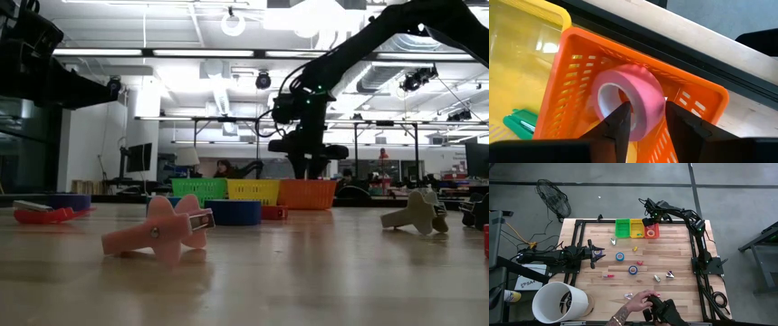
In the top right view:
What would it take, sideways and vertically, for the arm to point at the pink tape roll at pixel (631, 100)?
Translate 1.4 cm to the left and 0.5 cm up.
